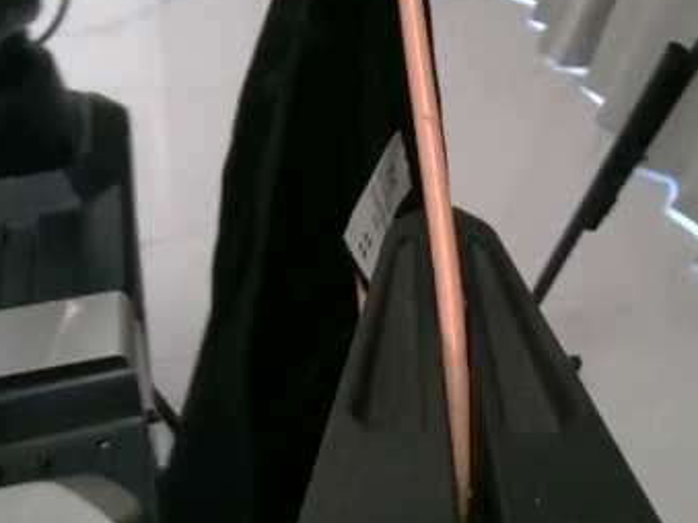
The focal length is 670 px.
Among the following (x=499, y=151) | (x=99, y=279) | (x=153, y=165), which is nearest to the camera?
(x=99, y=279)

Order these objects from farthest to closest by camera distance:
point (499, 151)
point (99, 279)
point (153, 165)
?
point (499, 151) > point (153, 165) > point (99, 279)

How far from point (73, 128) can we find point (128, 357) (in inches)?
7.59

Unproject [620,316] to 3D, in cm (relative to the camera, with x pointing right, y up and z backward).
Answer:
(59.7, -12.0, -143.9)

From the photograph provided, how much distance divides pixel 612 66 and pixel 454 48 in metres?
0.472

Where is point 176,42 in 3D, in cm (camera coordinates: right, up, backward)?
(-46.3, 59.0, -179.9)

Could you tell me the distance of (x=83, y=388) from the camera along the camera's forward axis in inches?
16.30

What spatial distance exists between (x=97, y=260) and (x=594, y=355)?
114.2 centimetres

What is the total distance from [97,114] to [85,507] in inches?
12.16

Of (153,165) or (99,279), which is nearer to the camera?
(99,279)

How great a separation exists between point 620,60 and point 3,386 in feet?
6.080

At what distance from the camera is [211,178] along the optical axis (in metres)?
1.502

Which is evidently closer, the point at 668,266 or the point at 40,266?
the point at 40,266

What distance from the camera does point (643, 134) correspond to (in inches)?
32.20

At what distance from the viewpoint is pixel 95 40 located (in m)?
1.759

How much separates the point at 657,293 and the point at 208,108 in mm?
1156

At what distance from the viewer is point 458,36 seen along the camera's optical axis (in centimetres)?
207.8

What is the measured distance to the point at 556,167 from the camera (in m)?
1.734

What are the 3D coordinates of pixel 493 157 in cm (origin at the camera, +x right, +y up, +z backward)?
(37.6, 27.1, -171.8)

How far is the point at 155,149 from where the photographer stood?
153.2 cm

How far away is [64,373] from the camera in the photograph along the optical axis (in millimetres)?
413

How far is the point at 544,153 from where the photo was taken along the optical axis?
5.791 feet
